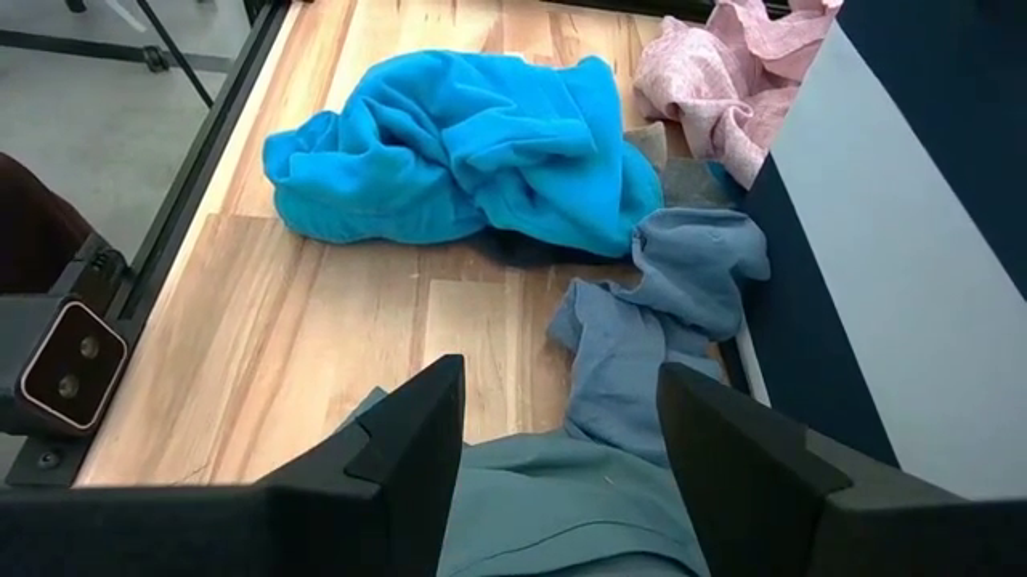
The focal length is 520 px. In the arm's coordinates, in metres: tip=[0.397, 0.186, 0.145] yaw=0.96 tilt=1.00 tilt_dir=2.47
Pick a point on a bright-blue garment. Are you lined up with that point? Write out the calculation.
Bright-blue garment: at (458, 145)
Going straight down, the gripper lands at: (522, 494)
Offset right in the picture ≈ -0.033 m
Offset up in the picture ≈ 0.166 m
Picture right, in the arm's axes = (cos(yaw), sin(yaw)) = (cos(0.96), sin(0.96)) = (0.574, 0.819)
Picture up, in the arm's axes = (-sin(yaw), cos(yaw)) = (-0.819, 0.574)
Move = offset right × picture right + offset up × picture up = -0.033 × (0.574, 0.819) + 0.166 × (-0.819, 0.574) = (-0.155, 0.068) m
Target = tip + move = (0.397, 0.186) + (-0.155, 0.068) = (0.242, 0.254) m
Distance to move = √((-0.155)² + 0.068²) = 0.169 m
Lined up (within 0.02 m)? 0.169 ≥ 0.02, so no
